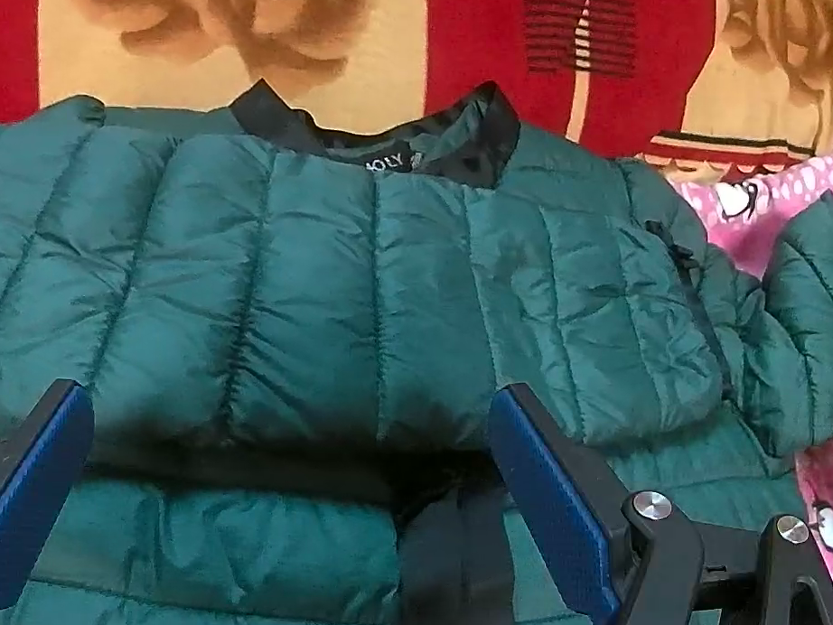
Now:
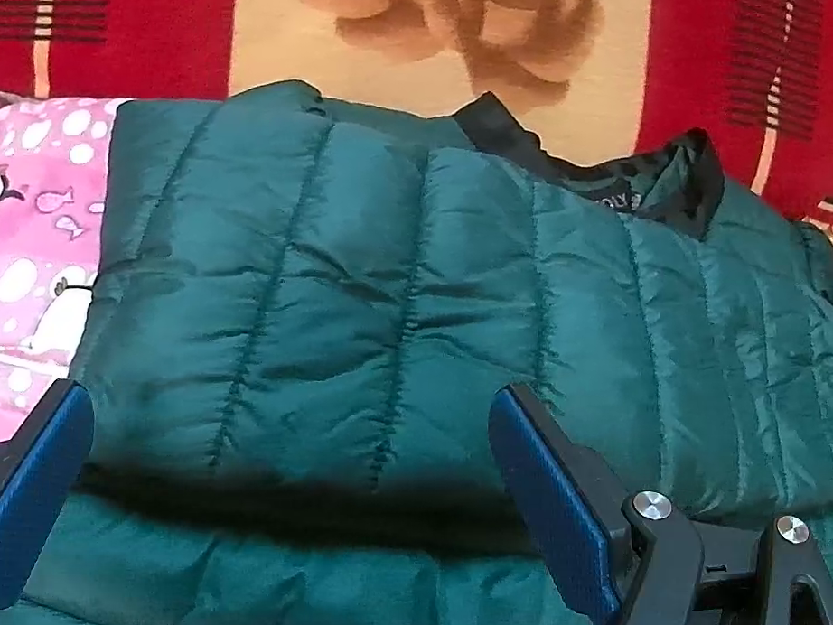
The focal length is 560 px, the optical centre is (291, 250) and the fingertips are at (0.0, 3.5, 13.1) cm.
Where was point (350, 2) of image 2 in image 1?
[133, 17]
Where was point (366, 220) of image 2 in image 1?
[99, 205]
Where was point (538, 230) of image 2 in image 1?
[269, 195]
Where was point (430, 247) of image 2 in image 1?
[156, 221]
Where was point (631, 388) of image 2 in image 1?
[351, 330]
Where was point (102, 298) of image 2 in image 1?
out of view
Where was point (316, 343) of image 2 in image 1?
[46, 309]
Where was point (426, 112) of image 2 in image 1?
[207, 106]
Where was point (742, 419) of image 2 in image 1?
[509, 354]
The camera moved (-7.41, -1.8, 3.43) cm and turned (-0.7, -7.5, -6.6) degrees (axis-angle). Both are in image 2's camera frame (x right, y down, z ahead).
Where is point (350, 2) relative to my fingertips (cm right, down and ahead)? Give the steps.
Same point in image 1: (133, 17)
Lens distortion: too large to triangulate
Depth by eye ≈ 30.1 cm
Right of the camera ≈ 3.5 cm
Down from the camera ≈ -14.4 cm
Offset = (right, down, depth) - fingertips = (3.5, -14.4, 30.1) - (0.0, 3.5, 13.1) = (3.5, -17.9, 17.0) cm
Would closing now pinch that exact spot? no
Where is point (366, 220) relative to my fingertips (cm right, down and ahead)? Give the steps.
Same point in image 1: (99, 205)
Lens distortion: small
Without the rotation = (99, 205) rotated by (0.7, 7.5, 6.6) degrees = (184, 183)
Shift in x = 184 - 366 = -182 px
Pixels from centre = 184 - 291 = -107 px
Depth = (focal length · move right - pixels from centre · move ahead) / shift = (560 · (-7.41) - (-107) · 3.43) / (-182) = (-4149.6 - (-367.01)) / (-182) = -3782.59 / (-182) = 20.8 cm
Right of the camera = (x - centre x) · depth / focal length = (366 - 291) · 20.8 / 560 = 2.8 cm
Down from the camera = (y - centre y) · depth / focal length = (220 - 250) · 20.8 / 560 = -1.1 cm
Offset = (right, down, depth) - fingertips = (2.8, -1.1, 20.8) - (0.0, 3.5, 13.1) = (2.8, -4.6, 7.7) cm
Would closing now pinch that exact spot? no
